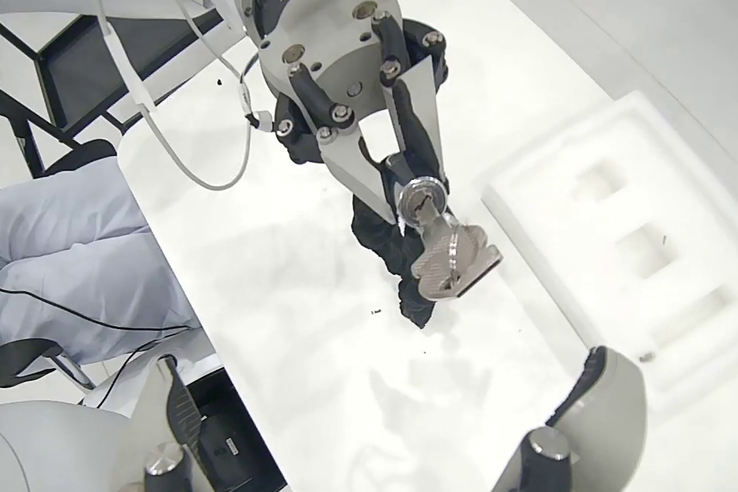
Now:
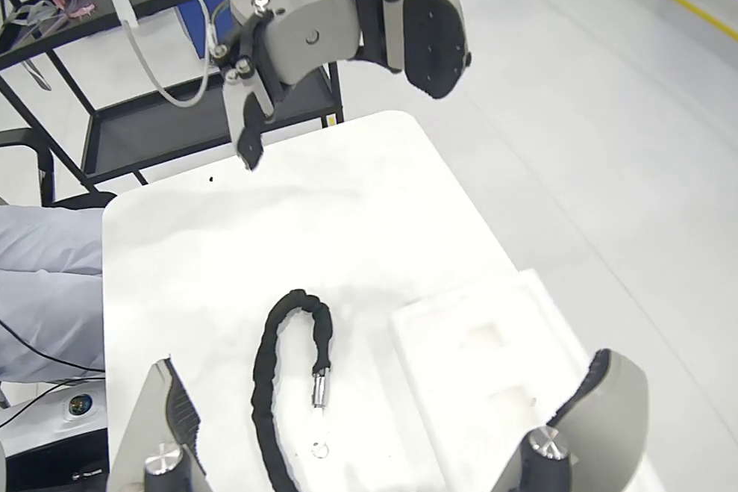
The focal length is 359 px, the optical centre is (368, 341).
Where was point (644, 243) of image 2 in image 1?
[685, 41]
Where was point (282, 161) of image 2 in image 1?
hidden
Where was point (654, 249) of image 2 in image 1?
[697, 47]
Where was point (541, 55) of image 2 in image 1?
out of view
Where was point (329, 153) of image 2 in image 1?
hidden
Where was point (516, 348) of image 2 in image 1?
[634, 185]
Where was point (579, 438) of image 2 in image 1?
on the gripper
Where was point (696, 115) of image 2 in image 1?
out of view
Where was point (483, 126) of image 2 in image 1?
out of view
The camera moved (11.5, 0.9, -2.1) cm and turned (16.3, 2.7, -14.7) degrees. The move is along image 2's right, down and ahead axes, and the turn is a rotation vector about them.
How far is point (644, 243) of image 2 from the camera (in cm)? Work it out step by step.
Same point in image 1: (685, 41)
Lens distortion: too large to triangulate
Estimated depth ≈ 127.4 cm
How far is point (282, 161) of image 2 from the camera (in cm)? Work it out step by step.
Same point in image 1: hidden, so can't triangulate
Estimated depth ≈ 63.2 cm
